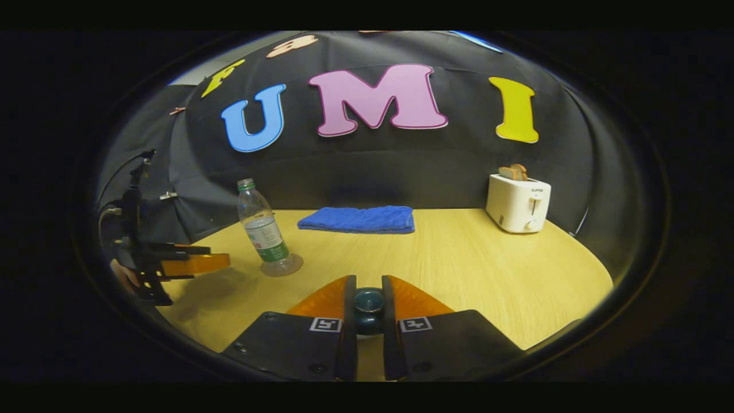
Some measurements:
- farther item, point x=321, y=152 vs point x=505, y=178: point x=321, y=152
- measured depth of point x=282, y=109: 0.490 m
- range to point x=450, y=338: 0.052 m
- depth to point x=426, y=98: 0.402 m
- closer to camera (point x=296, y=216 vs point x=414, y=81): point x=414, y=81
